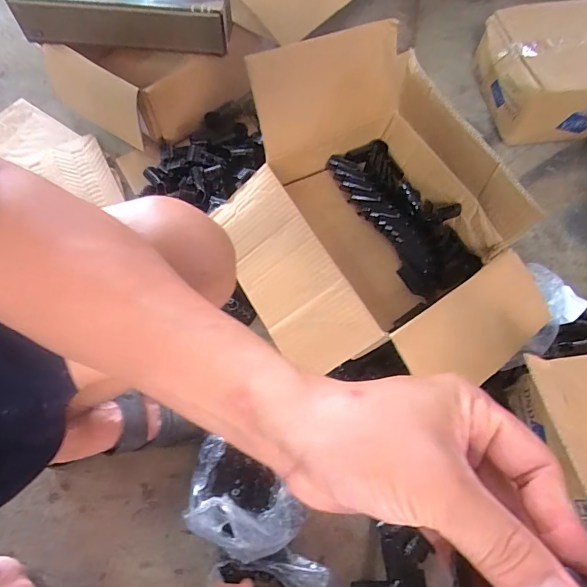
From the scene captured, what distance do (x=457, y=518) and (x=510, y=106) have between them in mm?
1036

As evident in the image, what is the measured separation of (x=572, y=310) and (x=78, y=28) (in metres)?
1.028

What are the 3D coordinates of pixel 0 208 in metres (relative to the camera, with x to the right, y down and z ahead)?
(-0.170, -0.049, 0.233)

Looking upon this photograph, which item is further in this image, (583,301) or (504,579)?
(583,301)

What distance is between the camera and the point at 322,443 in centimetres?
17.7

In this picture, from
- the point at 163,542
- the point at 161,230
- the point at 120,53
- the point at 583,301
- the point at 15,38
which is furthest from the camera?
the point at 15,38

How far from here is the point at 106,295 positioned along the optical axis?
0.733 ft

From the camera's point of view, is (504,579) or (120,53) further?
(120,53)

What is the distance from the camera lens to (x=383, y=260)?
27.15 inches

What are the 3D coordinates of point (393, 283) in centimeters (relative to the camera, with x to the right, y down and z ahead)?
(17.0, -1.8, 67.9)

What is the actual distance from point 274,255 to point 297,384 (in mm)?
405

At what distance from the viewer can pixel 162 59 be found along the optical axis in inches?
31.41

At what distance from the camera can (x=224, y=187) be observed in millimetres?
750

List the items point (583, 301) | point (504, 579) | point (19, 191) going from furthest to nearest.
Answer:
point (583, 301) → point (19, 191) → point (504, 579)

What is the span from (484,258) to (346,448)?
61.7 centimetres

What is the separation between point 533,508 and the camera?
0.178 metres

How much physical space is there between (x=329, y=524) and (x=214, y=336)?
507 mm

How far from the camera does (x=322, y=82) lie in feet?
1.731

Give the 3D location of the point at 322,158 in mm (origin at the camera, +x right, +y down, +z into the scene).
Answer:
(50, -232, 692)

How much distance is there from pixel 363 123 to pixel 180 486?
0.665 meters

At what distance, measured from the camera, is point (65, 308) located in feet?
0.752

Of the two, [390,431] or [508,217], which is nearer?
[390,431]

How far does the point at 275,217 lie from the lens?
0.588 m
